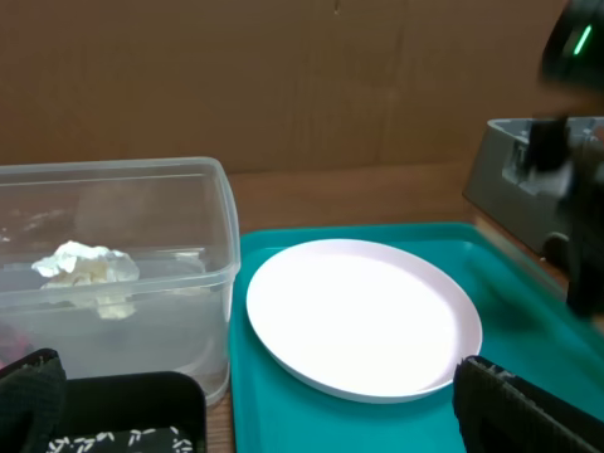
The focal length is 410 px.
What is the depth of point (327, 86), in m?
0.579
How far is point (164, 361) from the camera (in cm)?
26.4
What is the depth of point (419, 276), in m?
0.376
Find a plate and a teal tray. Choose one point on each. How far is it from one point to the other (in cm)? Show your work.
Plate: pixel (365, 321), depth ≈ 33.9 cm
Teal tray: pixel (544, 345), depth ≈ 32.5 cm
Difference in the image plane ≈ 14.2 cm
Depth difference = 33.9 − 32.5 = 1.4 cm
Distance = √(difference in the image plane² + depth difference²) = √(14.2² + 1.4²) = 14.3 cm
